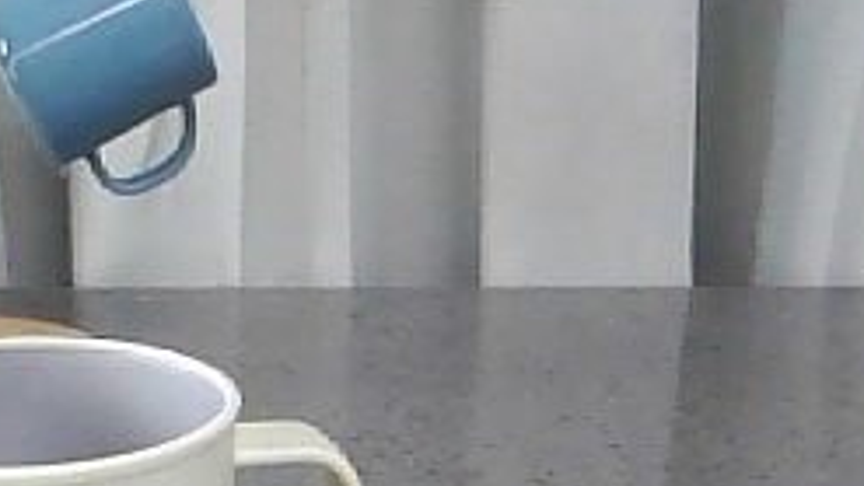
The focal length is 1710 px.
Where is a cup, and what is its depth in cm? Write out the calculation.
Position in the image: (92, 33)
Opposite edges: (22, 104), (194, 18)
Size in the image = √((194 − 22)² + (104 − 18)²) = 192 px
True size ≈ 6.5 cm
Distance = focal length × true size ÷ size in the image = 1710 × 6.5 ÷ 192 = 57.9 cm
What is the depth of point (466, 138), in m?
0.772
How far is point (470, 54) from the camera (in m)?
0.763
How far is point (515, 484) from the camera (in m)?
0.542
